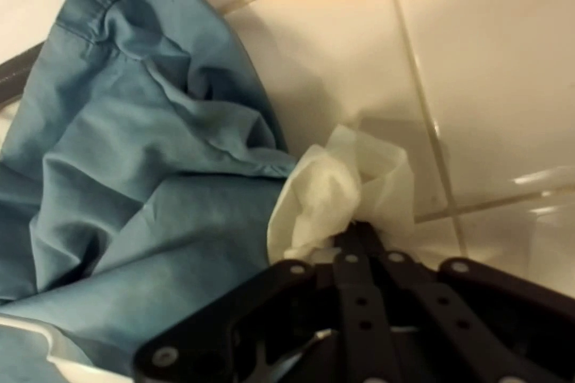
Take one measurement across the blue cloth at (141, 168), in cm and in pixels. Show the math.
True size ~ 14.4 cm
Endpoints: (40, 320), (233, 32)
Apparent size = sqrt((233 - 40)**2 + (320 - 32)**2) = 347 px
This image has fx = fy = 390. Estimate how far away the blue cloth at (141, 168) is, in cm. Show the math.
Depth = focal length * true size / apparent size = 390 * 14.4 / 347 = 16.2 cm
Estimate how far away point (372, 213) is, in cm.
15.3
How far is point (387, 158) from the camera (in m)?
0.150
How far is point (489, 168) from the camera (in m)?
0.151
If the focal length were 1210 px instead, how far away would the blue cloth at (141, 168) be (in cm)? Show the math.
Depth = focal length * true size / apparent size = 1210 * 14.4 / 347 = 50.2 cm
